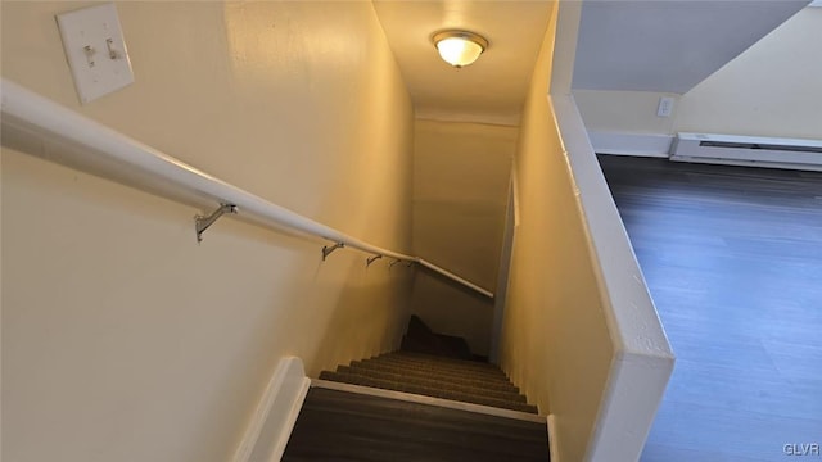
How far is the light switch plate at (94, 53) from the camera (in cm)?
65.0
